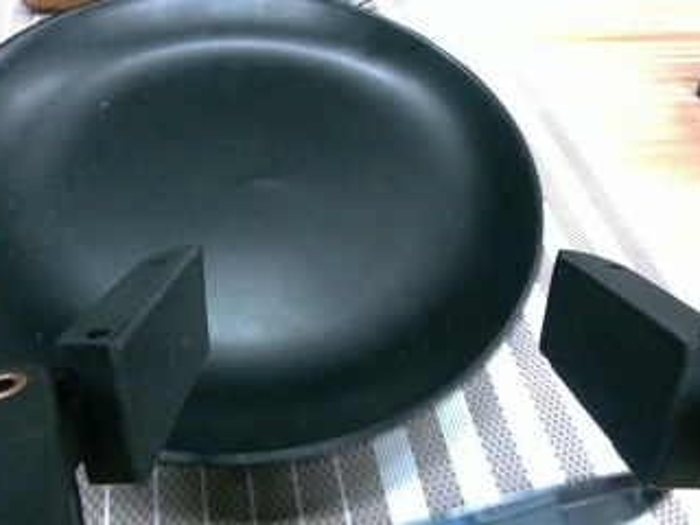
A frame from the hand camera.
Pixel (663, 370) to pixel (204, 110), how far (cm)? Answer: 18.8
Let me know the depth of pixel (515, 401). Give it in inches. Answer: 6.3
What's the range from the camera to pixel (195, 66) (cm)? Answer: 21.4
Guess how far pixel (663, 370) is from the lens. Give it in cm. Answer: 7.2
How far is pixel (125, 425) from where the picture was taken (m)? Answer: 0.067
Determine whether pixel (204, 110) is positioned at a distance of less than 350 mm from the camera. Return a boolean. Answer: true
